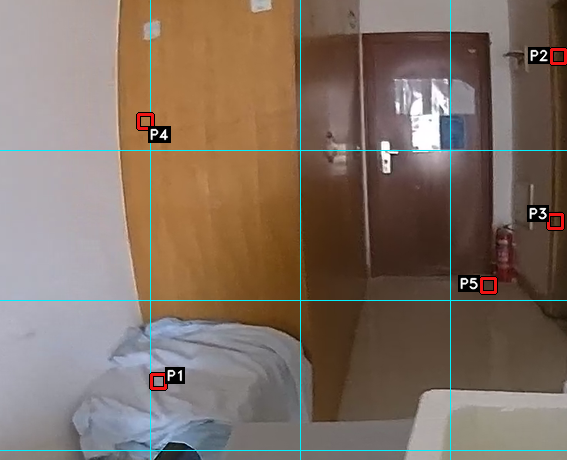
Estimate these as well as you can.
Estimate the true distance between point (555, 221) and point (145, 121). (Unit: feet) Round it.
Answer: About 7 feet.
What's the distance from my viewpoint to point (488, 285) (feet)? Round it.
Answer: I'd estimate 11 feet.
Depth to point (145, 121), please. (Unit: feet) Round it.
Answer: Approximately 5 feet.
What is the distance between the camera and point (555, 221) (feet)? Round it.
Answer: Approximately 8 feet.
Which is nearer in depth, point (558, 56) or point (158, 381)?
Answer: Point (158, 381), I think.
